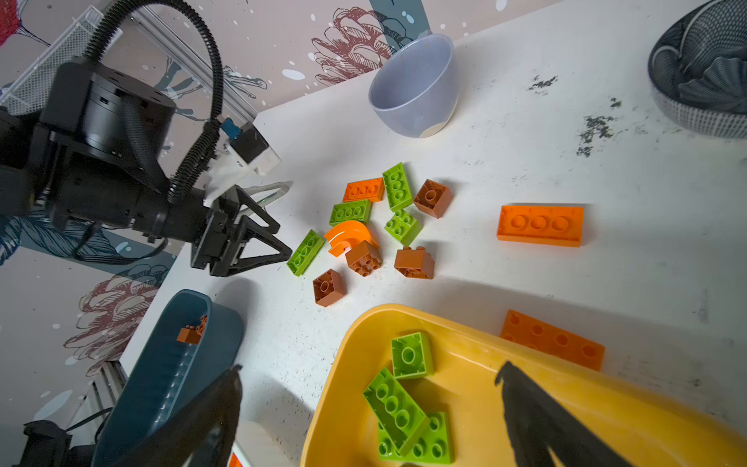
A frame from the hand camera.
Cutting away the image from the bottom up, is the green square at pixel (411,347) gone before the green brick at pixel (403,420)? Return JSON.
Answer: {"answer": "no"}
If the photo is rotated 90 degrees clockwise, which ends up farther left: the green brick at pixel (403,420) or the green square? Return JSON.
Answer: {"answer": "the green brick"}
